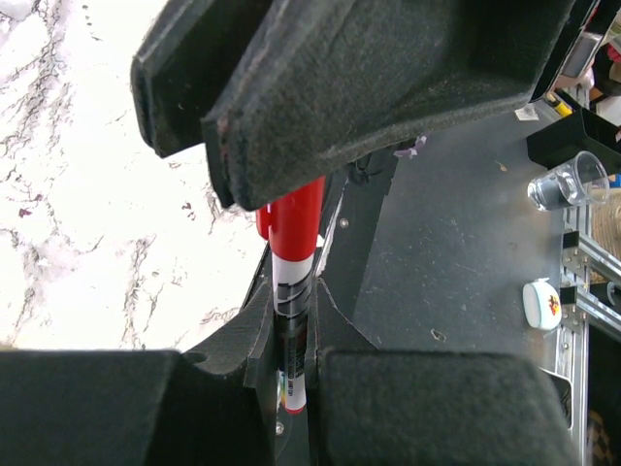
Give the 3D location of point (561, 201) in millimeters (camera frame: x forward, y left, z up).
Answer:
(647, -426, 62)

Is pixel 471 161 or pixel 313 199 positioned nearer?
pixel 313 199

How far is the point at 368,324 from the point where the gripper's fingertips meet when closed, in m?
0.327

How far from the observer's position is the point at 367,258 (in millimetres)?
478

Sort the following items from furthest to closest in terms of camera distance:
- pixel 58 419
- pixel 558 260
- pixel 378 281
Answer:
pixel 558 260
pixel 378 281
pixel 58 419

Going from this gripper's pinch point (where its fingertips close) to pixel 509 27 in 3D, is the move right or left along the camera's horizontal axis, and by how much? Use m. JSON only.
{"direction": "right", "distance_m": 0.048}

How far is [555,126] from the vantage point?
667mm

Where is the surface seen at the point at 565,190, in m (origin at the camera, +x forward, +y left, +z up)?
(0.611, -0.408, 0.076)

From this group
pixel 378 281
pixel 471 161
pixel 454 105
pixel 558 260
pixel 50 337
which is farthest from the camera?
pixel 558 260

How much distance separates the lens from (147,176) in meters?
0.377

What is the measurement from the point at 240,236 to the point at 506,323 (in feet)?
1.399

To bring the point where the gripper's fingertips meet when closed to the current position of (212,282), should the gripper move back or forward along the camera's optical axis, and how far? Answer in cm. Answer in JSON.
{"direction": "forward", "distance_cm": 23.4}

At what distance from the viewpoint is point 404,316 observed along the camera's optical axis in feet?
1.588

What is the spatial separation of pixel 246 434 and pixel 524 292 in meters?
0.646

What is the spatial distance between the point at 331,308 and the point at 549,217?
72.5cm

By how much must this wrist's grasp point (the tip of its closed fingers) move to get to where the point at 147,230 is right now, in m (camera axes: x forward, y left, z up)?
(0.216, 0.154, 0.026)

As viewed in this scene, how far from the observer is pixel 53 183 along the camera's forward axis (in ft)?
1.106

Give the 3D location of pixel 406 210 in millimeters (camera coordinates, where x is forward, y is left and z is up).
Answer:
(528, -128, 38)

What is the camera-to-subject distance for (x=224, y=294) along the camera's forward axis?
1.266ft

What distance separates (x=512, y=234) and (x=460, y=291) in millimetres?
170

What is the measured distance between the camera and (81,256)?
1.096 feet

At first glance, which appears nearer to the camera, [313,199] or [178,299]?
[313,199]

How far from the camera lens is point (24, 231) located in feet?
1.045

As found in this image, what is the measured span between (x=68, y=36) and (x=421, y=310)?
0.502m

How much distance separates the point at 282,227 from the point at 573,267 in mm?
782

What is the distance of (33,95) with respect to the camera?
13.60 inches

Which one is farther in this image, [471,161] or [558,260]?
[558,260]
